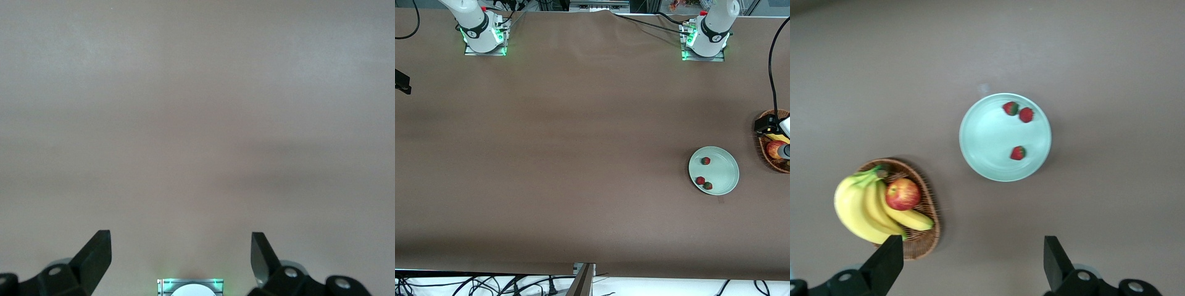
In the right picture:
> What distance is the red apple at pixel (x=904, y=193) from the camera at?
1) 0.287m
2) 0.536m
2
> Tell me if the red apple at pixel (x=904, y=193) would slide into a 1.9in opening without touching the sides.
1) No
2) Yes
1
